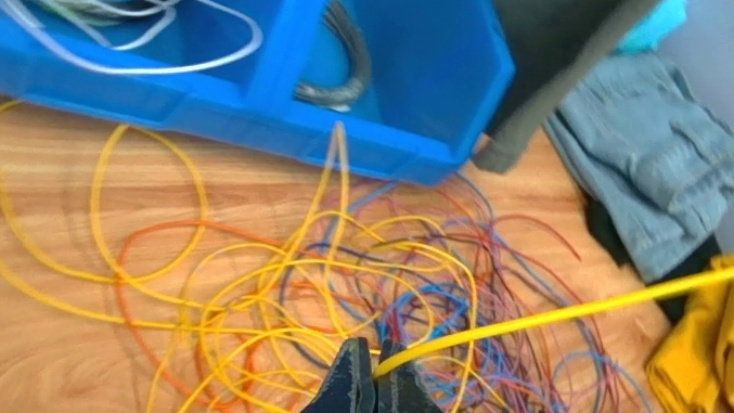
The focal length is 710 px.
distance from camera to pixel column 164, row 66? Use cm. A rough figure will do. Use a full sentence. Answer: From the viewpoint of this photo, pixel column 164, row 66 is 34 cm away.
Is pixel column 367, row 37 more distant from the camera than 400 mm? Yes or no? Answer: Yes
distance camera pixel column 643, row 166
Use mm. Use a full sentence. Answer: The depth of pixel column 643, row 166 is 656 mm.
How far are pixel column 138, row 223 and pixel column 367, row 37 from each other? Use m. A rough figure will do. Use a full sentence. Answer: The 3D distance between pixel column 138, row 223 and pixel column 367, row 37 comes to 0.26 m.
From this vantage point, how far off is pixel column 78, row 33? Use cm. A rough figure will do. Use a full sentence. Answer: Pixel column 78, row 33 is at a depth of 39 cm.
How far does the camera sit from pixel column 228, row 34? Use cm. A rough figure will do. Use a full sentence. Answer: Seen from the camera, pixel column 228, row 34 lies at a depth of 38 cm.
